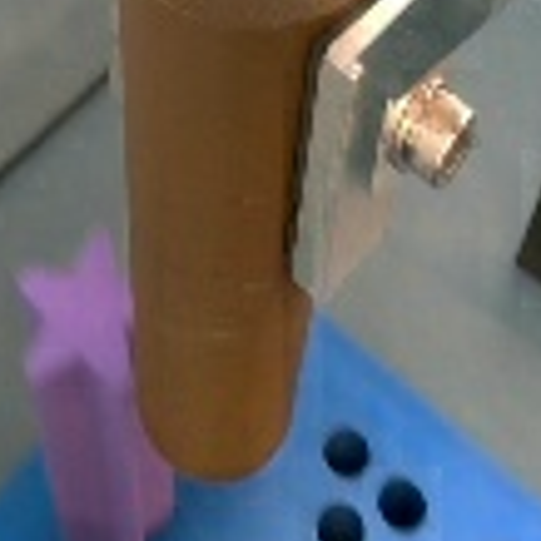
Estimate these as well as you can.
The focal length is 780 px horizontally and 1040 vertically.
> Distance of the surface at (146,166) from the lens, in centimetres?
14.4 cm.
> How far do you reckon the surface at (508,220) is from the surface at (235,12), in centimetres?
37.2 cm.
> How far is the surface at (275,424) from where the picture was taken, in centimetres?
18.9 cm.
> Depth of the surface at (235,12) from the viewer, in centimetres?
11.5 cm.
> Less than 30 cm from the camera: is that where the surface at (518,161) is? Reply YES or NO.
NO.
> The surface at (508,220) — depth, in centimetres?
45.9 cm.
